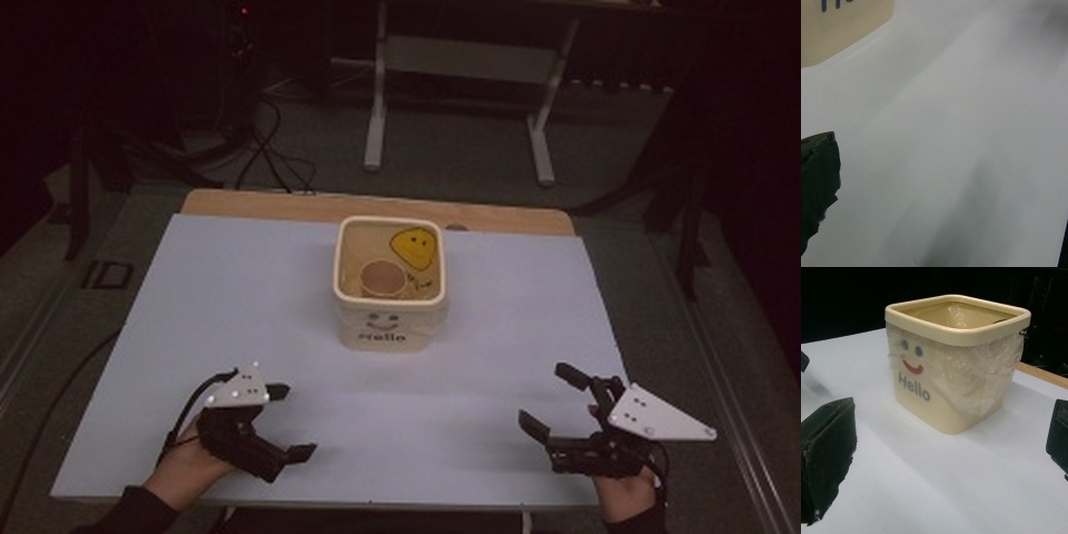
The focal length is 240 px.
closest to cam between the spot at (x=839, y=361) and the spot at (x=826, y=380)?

spot at (x=826, y=380)

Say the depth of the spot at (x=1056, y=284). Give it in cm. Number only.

192.3

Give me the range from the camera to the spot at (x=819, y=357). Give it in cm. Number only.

53.4

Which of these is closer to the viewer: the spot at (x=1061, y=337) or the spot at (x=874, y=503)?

spot at (x=874, y=503)

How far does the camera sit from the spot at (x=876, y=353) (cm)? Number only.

57.0

